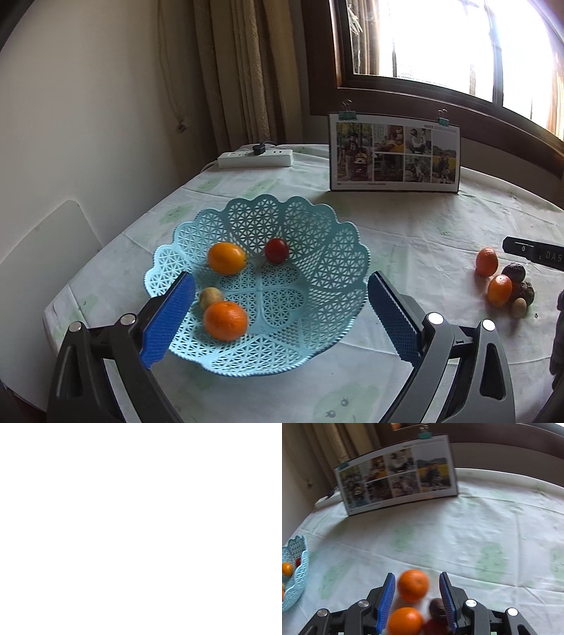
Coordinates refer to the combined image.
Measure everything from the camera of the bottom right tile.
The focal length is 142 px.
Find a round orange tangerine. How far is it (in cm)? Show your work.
Pixel: (413, 584)
Opposite edges: (398, 578), (427, 592)
Size in pixels = √((427 - 398)² + (592 - 578)²) = 32 px
True size ≈ 3.6 cm
Depth = focal length · true size / size in pixels = 142 · 3.6 / 32 = 16.0 cm
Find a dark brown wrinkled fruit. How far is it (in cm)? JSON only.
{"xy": [437, 608], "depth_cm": 12.4}
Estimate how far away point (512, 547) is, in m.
0.180
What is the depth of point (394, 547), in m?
0.239
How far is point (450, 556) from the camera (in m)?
0.201
